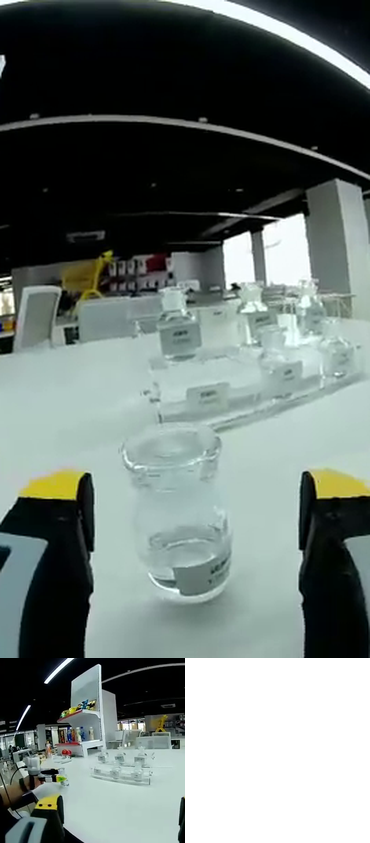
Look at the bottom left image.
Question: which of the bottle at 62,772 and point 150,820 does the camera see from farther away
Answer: bottle at 62,772

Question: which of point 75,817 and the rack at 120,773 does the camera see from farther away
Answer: rack at 120,773

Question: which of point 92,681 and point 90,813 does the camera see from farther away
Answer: point 92,681

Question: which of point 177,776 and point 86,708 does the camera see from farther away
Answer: point 86,708

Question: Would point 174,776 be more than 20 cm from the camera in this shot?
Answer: Yes.

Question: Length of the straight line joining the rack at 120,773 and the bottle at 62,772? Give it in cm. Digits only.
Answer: 28.6

